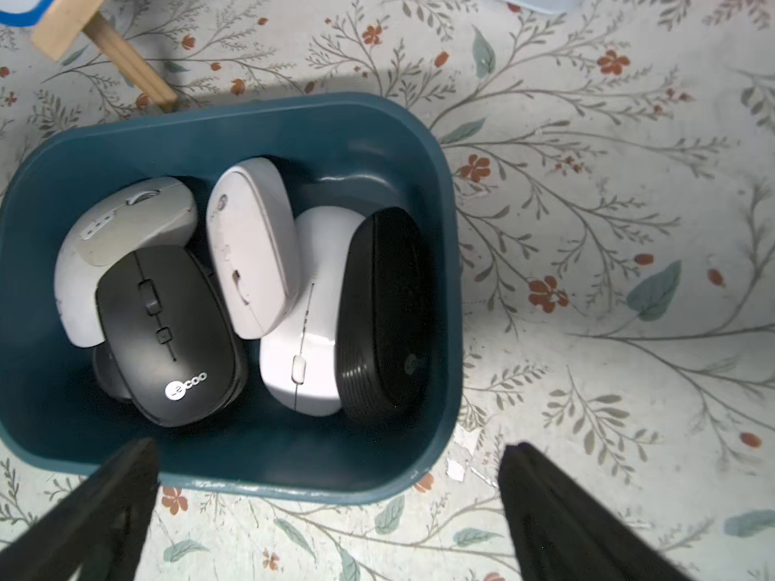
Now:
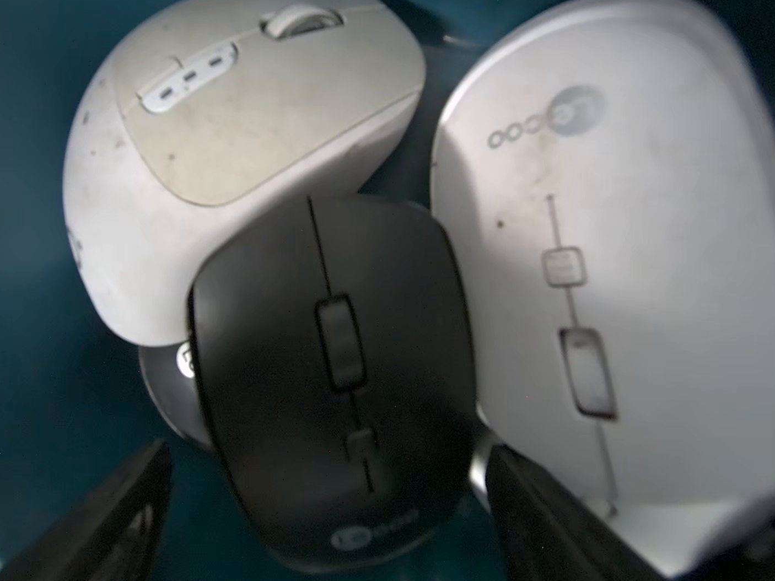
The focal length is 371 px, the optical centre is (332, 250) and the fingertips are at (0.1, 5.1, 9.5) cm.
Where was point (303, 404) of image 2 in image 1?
[138, 324]
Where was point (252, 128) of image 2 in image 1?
[120, 235]
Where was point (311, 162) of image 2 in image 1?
[141, 242]
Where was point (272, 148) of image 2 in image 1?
[126, 240]
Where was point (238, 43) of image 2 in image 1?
[117, 209]
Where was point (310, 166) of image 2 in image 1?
[140, 243]
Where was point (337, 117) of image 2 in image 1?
[151, 224]
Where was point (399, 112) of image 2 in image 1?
[178, 218]
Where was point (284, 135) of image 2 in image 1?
[131, 235]
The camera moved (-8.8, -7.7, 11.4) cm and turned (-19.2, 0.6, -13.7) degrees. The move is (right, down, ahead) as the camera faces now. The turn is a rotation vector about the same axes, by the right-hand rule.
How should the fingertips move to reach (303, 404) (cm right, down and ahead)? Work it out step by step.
Same point in image 1: (138, 324)
Lens distortion: small
Without the rotation = (138, 324) rotated by (19.2, -0.6, 13.7) degrees = (134, 150)
Shift in y = 150 - 404 = -254 px
Pixels from centre = 150 - 250 = -100 px
Depth = (focal length * move down - pixels from centre * move ahead) / shift = (371 * (-7.7) - (-100) * 11.4) / (-254) = (-2856.7 - (-1140)) / (-254) = -1716.7 / (-254) = 6.8 cm
Right of the camera ≈ -0.5 cm
Down from the camera ≈ 2.6 cm
From the fingertips = (right, down, depth) - fingertips = (-0.5, 2.6, 6.8) - (0.1, 5.1, 9.5) = (-0.6, -2.5, -2.7) cm
Between the fingers? no
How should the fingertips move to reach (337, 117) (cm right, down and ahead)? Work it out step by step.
Same point in image 1: (151, 224)
Lens distortion: small
Without the rotation = (151, 224) rotated by (19.2, -0.6, 13.7) degrees = (155, 42)
Shift in x = 155 - 337 = -182 px
Pixels from centre = 155 - 332 = -177 px
Depth = (focal length * move right - pixels from centre * move ahead) / shift = (371 * (-8.8) - (-177) * 11.4) / (-182) = (-3264.8 - (-2017.8)) / (-182) = -1247 / (-182) = 6.9 cm
Right of the camera = (x - centre x) * depth / focal length = (337 - 332) * 6.9 / 371 = 0.1 cm
Down from the camera = (y - centre y) * depth / focal length = (117 - 250) * 6.9 / 371 = -2.5 cm
From the fingertips = (right, down, depth) - fingertips = (0.1, -2.5, 6.9) - (0.1, 5.1, 9.5) = (0.0, -7.6, -2.6) cm
Between the fingers? no
